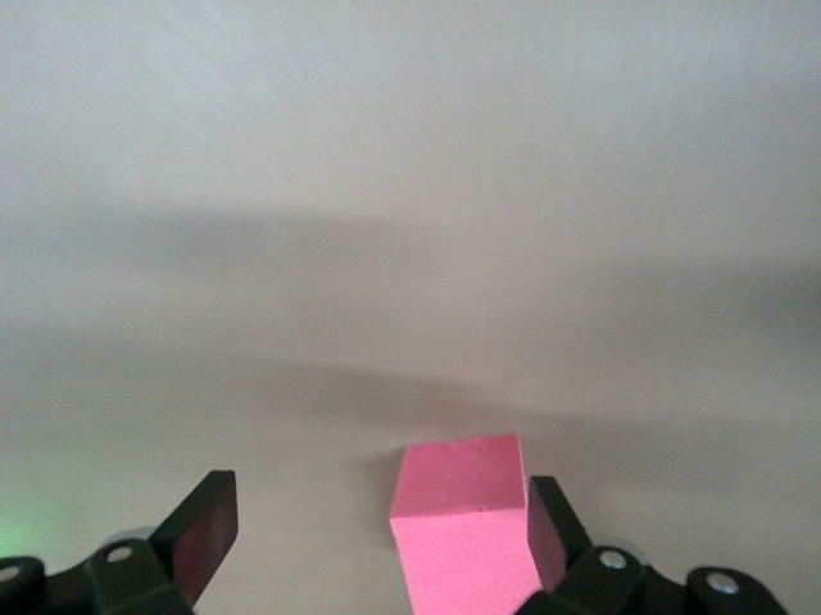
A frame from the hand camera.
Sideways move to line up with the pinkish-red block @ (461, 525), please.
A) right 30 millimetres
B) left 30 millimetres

A

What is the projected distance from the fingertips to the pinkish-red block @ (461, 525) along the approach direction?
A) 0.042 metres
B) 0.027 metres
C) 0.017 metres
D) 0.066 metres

A

